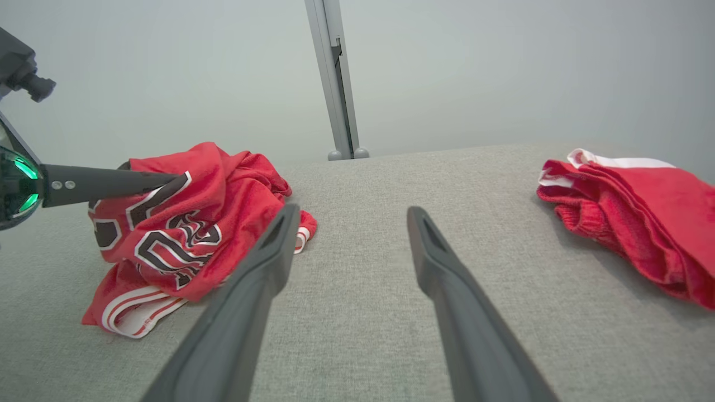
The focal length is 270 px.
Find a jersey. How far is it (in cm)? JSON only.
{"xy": [184, 223], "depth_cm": 21.0}
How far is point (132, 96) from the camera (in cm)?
67.5
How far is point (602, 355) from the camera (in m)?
0.154
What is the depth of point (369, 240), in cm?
25.5
